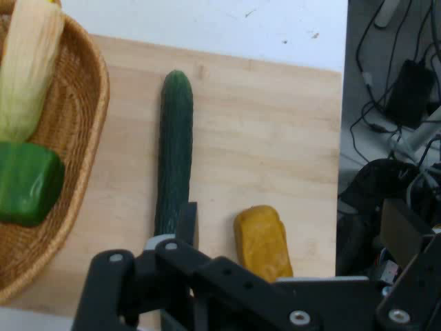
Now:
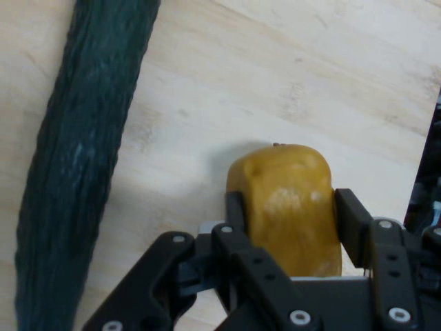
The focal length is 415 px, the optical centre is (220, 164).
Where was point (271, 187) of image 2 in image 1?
[255, 220]
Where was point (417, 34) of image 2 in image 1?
[318, 136]
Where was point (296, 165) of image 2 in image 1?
[264, 208]
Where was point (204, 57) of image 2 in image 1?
[217, 173]
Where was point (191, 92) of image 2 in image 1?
[214, 190]
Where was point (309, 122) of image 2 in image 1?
[273, 190]
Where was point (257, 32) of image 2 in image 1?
[238, 156]
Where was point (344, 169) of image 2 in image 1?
[297, 209]
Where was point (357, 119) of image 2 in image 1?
[297, 184]
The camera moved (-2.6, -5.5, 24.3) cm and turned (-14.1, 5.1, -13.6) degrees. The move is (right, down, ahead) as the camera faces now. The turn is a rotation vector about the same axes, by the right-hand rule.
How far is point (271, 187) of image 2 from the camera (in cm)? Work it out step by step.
In image 1: (255, 220)
Lens distortion: small
With the camera's turn undone = (255, 220) rotated by (14.1, -5.1, 13.6) degrees = (216, 120)
Shift in y = 120 − 187 = -67 px
Pixels from centre = 120 − 164 = -44 px
Depth = (focal length × move down − pixels from centre × move ahead) / shift = (415 × (-5.5) − (-44) × 24.3) / (-67) = (-2282.5 − (-1069.2)) / (-67) = -1213.3 / (-67) = 18.1 cm
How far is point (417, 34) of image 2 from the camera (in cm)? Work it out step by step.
In image 1: (318, 136)
Lens distortion: small
With the camera's turn undone = (318, 136) rotated by (14.1, -5.1, 13.6) degrees = (299, 53)
Shift in x = 299 − 417 = -118 px
Pixels from centre = 299 − 220 = 79 px
Depth = (focal length × move right − pixels from centre × move ahead) / shift = (415 × (-2.6) − 79 × 24.3) / (-118) = (-1079 − 1919.7) / (-118) = -2998.7 / (-118) = 25.4 cm
